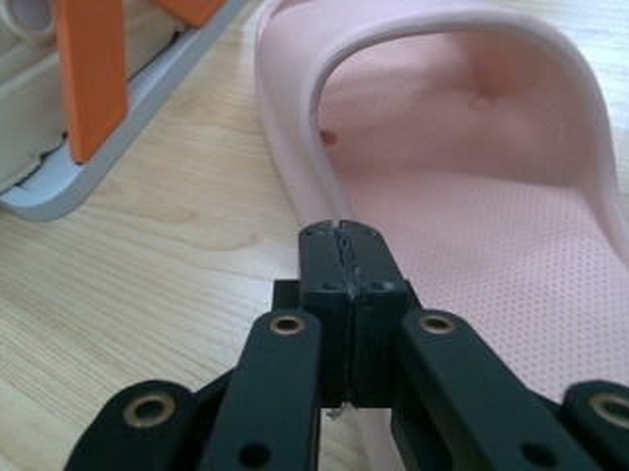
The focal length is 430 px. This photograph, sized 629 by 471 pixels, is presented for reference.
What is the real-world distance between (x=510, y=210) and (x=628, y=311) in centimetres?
5.4

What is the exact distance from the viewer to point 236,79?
9.37 inches

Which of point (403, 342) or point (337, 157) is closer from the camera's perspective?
point (403, 342)

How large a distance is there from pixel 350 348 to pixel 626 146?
0.164 metres

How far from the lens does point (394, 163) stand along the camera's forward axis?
0.186 m

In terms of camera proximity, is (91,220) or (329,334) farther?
(91,220)

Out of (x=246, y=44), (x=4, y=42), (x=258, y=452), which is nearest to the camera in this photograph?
(x=258, y=452)

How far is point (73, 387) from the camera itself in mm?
159

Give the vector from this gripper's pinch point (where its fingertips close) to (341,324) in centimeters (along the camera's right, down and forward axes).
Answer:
(-0.1, 1.0, -3.5)

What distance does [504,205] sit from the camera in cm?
16.7

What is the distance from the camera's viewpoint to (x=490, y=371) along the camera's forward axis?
61 mm

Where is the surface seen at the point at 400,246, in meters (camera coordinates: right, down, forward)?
(0.033, 0.004, 0.165)

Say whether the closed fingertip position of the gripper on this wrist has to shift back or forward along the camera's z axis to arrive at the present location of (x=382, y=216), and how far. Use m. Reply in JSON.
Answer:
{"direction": "forward", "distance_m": 0.061}

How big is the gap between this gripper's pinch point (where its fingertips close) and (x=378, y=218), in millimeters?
65

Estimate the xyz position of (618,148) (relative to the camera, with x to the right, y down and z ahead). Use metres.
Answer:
(0.123, -0.036, 0.176)

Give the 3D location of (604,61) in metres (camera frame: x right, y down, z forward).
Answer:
(0.134, -0.081, 0.201)

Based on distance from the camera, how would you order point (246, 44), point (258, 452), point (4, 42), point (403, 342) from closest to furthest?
point (258, 452) < point (403, 342) < point (4, 42) < point (246, 44)

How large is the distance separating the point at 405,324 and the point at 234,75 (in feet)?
0.680

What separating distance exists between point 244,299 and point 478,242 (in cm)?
9.1

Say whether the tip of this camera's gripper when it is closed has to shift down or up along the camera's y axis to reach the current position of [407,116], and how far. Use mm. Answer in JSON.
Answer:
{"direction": "up", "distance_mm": 60}

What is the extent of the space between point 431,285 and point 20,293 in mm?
175

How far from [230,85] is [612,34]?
192 mm

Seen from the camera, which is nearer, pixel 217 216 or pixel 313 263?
pixel 313 263

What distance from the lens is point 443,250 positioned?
160mm

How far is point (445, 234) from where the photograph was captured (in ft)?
0.540

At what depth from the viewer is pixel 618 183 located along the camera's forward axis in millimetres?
168

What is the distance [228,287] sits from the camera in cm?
17.1
